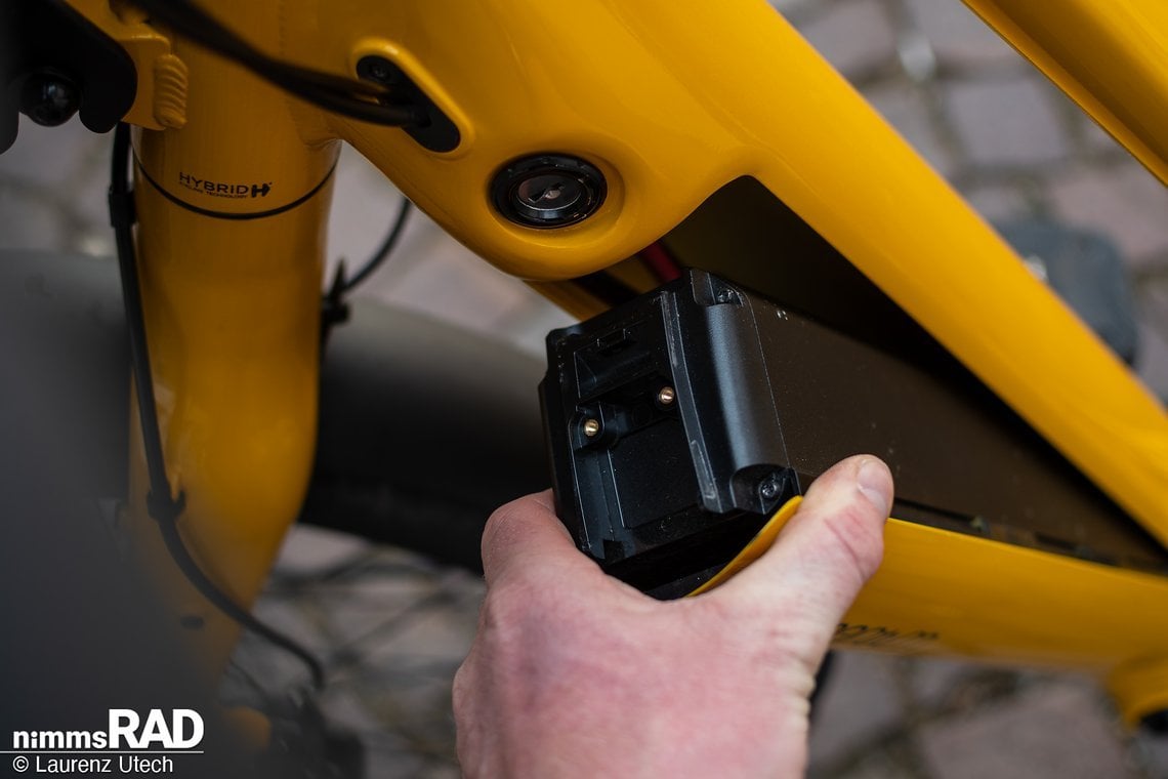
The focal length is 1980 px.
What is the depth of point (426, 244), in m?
1.370
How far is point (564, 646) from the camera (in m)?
0.627
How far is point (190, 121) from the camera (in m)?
0.637
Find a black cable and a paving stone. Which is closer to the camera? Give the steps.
Black cable: pixel (148, 418), depth ≈ 72.3 cm
Paving stone: pixel (1007, 123), depth ≈ 138.4 cm
Depths: 72.3 < 138.4
Answer: black cable
